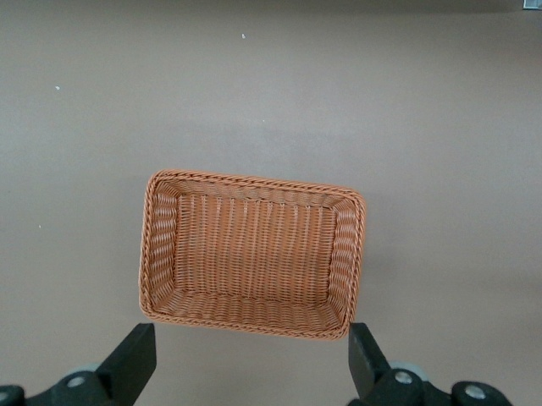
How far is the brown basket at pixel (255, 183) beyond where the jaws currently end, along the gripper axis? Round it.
0.33 m forward.

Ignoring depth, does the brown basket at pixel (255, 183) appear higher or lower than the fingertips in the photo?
Higher.

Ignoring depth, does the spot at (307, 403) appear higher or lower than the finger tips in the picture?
Lower.

